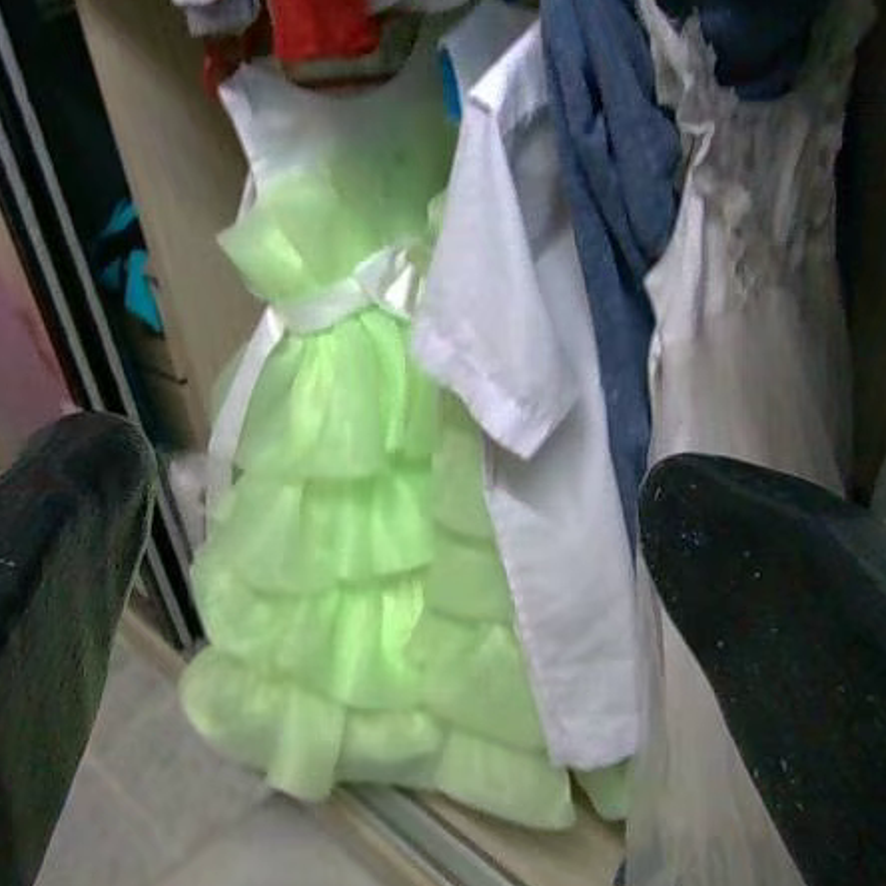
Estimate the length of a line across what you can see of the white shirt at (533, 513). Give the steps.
Actual size ≈ 45.0 cm
Endpoints: (463, 108), (578, 767)
Size in the image = √((578 − 463)² + (767 − 108)²) = 669 px
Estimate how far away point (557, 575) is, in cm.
54.0
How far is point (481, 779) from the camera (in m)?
0.641
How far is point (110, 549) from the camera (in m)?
0.087
